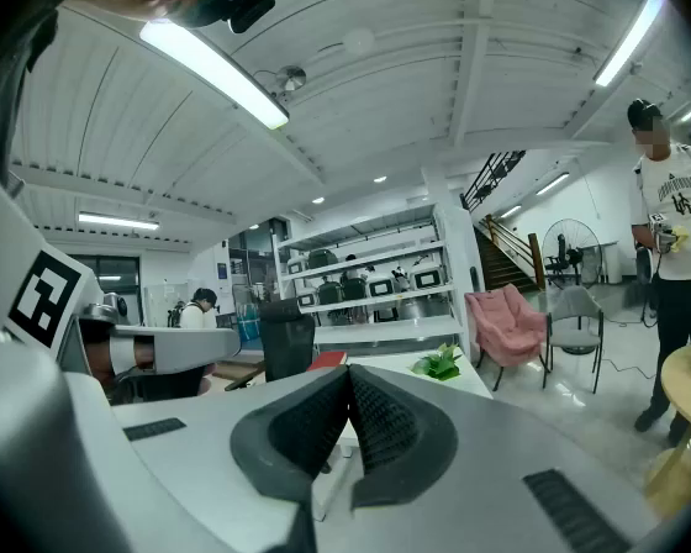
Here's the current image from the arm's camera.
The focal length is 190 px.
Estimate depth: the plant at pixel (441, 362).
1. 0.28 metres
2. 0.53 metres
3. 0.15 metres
2. 0.53 metres
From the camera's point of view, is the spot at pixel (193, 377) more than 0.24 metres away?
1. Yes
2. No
2. No
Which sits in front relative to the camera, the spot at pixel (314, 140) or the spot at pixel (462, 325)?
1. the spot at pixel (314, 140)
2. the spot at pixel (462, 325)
2. the spot at pixel (462, 325)
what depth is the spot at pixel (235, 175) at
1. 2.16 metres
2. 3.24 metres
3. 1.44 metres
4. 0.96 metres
1. 2.16 metres
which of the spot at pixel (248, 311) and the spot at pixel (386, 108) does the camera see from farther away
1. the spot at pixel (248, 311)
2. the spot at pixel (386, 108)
1. the spot at pixel (248, 311)
